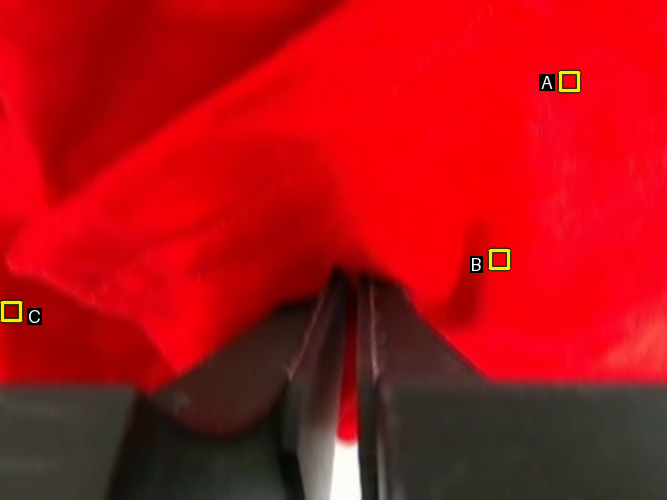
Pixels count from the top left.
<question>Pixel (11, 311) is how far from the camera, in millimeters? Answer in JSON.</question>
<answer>{"result_mm": 141}</answer>
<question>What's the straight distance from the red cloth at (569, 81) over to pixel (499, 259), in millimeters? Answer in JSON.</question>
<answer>{"result_mm": 36}</answer>
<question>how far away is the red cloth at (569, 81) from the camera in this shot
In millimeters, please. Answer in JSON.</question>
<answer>{"result_mm": 122}</answer>
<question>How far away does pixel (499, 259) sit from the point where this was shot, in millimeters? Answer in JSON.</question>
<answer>{"result_mm": 135}</answer>
